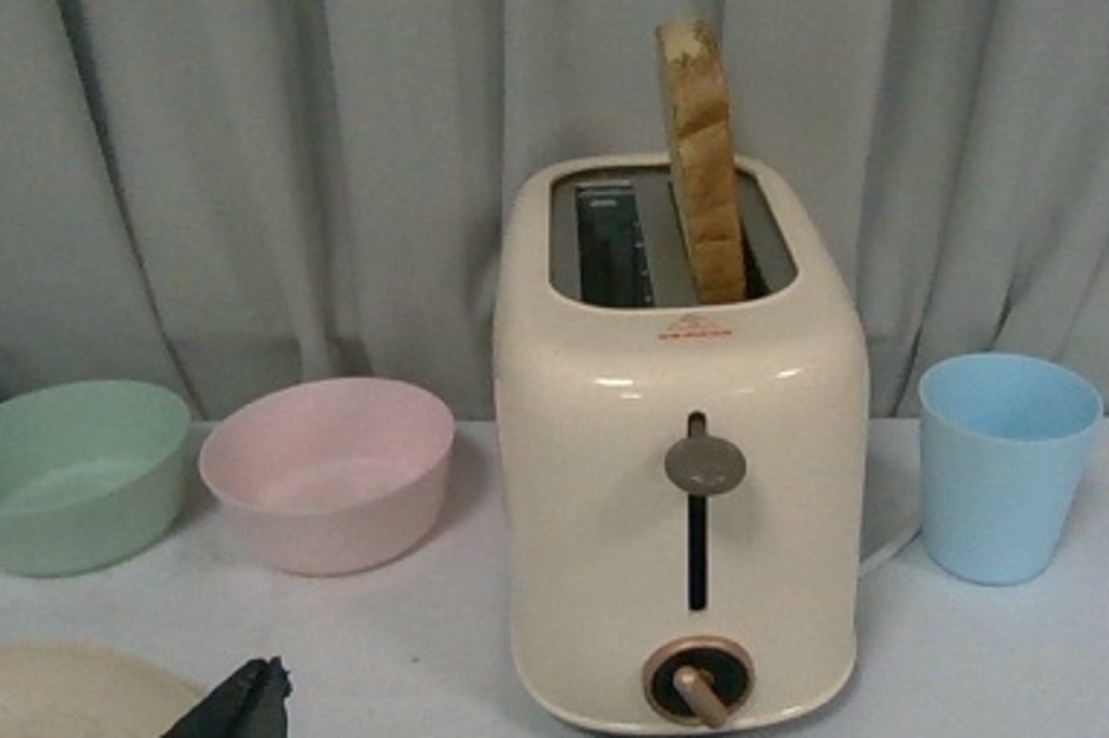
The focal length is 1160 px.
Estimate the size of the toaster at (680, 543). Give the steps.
Real size ≈ 18.6 cm
Opposite edges: (680, 233), (680, 733)
Apparent size = 733 - 233 = 500 px
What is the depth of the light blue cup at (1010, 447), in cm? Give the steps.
Real size ≈ 10.0 cm
Opposite edges: (1010, 355), (1010, 582)
Apparent size = 582 - 355 = 227 px
Distance from the camera = focal length · real size / apparent size = 1160 · 10.0 / 227 = 51.1 cm
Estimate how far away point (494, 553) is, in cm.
53.5
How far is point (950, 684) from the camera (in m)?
0.458
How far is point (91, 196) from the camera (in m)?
0.553
